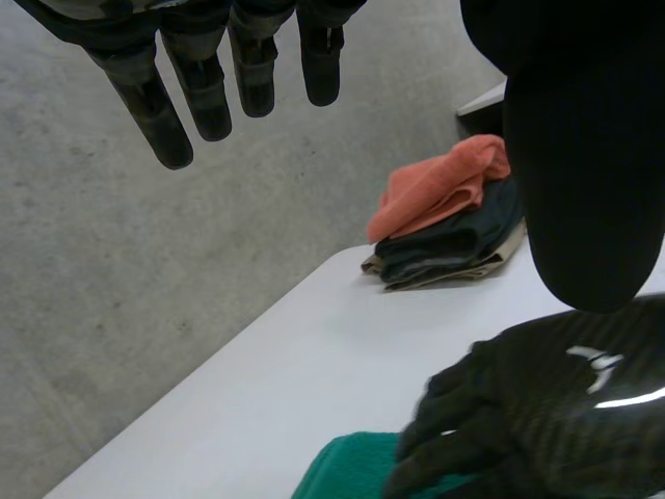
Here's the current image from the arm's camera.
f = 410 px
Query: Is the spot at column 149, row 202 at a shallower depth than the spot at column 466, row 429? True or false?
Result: False.
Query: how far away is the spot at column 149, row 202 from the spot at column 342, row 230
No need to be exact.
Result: 50 centimetres.
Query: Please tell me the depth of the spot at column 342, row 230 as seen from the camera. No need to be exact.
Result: 105 centimetres.
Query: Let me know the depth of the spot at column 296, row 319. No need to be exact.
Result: 72 centimetres.
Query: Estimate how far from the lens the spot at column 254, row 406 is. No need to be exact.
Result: 51 centimetres.
